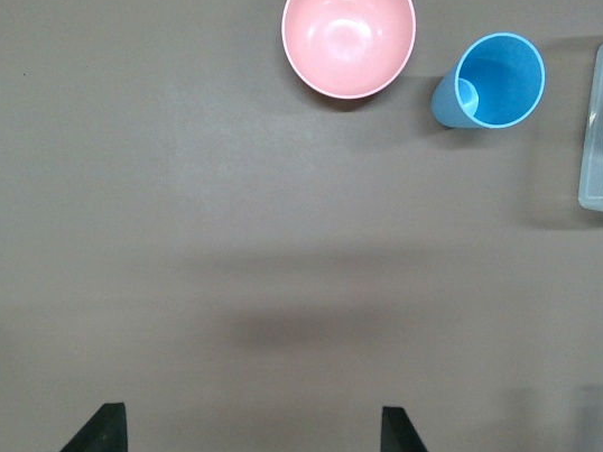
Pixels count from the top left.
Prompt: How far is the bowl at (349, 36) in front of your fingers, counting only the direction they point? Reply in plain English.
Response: Depth-wise, along the approach, the bowl at (349, 36) lies in front of the fingers by 33.9 centimeters.

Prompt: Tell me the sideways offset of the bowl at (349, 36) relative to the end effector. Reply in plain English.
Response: The left/right displacement of the bowl at (349, 36) relative to the tool tip is 8.2 centimeters to the right.

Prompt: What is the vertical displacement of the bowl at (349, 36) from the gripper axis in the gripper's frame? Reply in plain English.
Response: In the gripper frame, the vertical correction needed to align with the bowl at (349, 36) is 26.3 centimeters up.

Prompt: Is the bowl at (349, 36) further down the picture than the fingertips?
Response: No.

